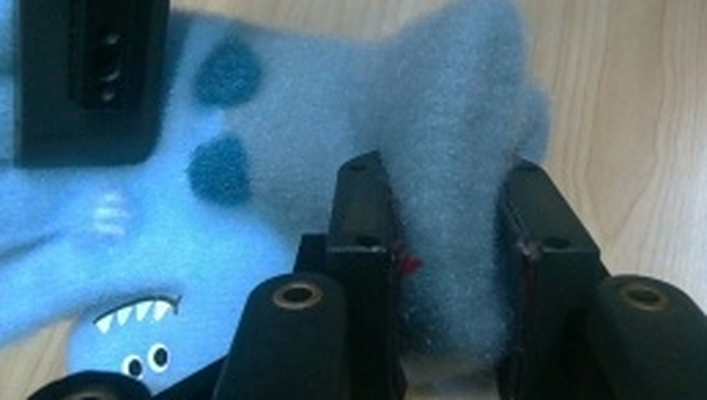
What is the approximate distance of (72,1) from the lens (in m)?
0.10

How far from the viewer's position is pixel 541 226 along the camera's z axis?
0.246 feet

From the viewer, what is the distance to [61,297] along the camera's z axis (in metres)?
0.12

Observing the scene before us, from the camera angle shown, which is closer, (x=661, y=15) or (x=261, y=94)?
(x=261, y=94)

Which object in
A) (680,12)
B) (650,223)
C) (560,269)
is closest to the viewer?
(560,269)

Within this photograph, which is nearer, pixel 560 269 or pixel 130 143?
pixel 560 269

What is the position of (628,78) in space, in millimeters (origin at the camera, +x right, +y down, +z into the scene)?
(101, -45, 213)

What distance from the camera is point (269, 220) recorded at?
3.99 inches

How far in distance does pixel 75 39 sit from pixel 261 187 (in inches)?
1.63

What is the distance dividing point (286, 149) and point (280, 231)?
1.4 centimetres

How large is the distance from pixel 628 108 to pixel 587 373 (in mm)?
164

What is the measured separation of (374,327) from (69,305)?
6.9 cm

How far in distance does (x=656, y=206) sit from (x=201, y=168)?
0.513 ft

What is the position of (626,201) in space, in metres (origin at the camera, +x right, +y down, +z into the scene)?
(0.093, 0.000, 0.199)

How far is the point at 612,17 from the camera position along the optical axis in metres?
0.22

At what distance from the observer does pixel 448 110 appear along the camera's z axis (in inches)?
3.39

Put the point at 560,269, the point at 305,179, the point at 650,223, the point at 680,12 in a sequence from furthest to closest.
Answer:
the point at 680,12, the point at 650,223, the point at 305,179, the point at 560,269

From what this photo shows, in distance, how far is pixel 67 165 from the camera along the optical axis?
0.12 meters

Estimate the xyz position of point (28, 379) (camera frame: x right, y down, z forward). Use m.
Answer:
(-0.135, 0.075, 0.256)

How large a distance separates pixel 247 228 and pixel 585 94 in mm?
161

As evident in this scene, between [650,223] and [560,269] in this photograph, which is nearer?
[560,269]

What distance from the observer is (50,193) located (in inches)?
5.10

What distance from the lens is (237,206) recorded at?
10.3 cm
